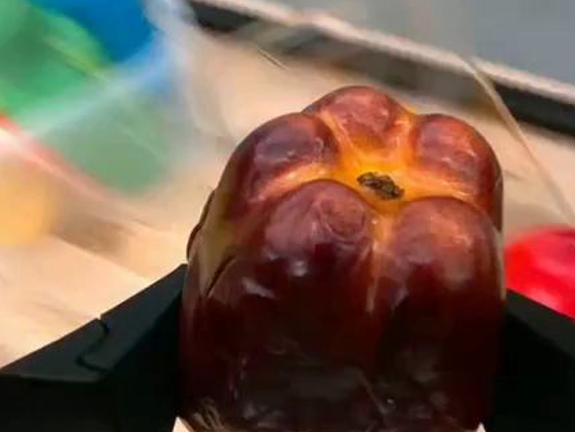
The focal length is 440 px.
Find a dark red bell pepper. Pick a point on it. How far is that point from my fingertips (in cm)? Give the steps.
Where the fingertips would meet: pixel (322, 282), depth ≈ 10.9 cm
Dark red bell pepper: pixel (347, 261), depth ≈ 6.5 cm
Ahead = object depth − fingertip depth = 6.5 − 10.9 = -4.4 cm
Right of the fingertips ≈ 0.0 cm
Down from the fingertips ≈ -1.1 cm
Total distance = √(ahead² + right² + down²) = √((-4.4)² + 0.0² + (-1.1)²) = 4.5 cm
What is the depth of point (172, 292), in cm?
8.7
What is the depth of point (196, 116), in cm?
38.6
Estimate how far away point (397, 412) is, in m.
0.074
